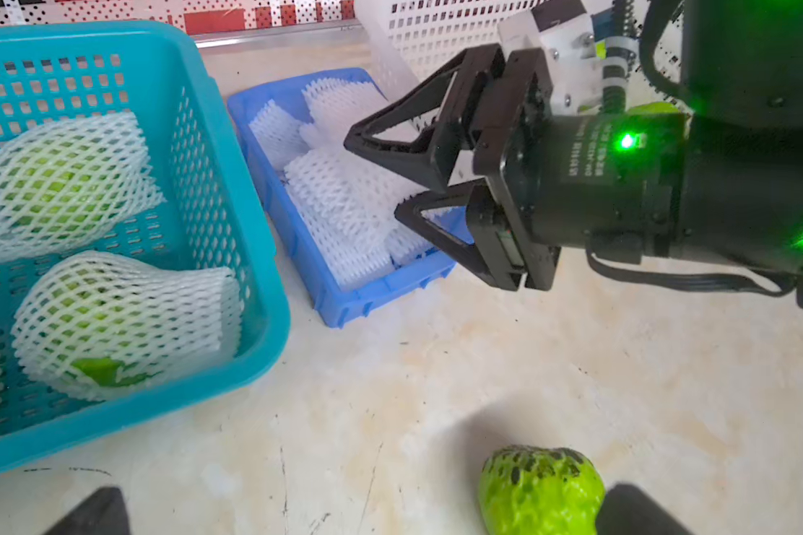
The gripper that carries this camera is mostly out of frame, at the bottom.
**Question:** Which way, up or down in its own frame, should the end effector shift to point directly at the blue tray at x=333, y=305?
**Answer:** Shift down.

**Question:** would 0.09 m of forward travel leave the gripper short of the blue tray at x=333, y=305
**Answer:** yes

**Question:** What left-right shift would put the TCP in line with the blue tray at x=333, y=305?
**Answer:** That's 2.0 cm left.

